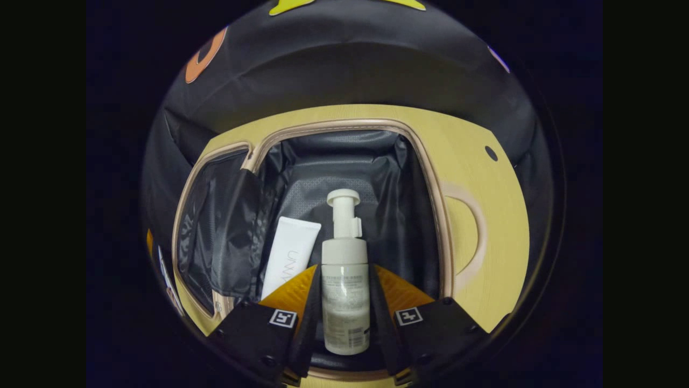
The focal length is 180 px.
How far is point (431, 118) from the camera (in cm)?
35.0
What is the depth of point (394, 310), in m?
0.078
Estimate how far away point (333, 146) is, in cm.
27.4
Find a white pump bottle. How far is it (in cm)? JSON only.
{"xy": [344, 280], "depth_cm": 11.7}
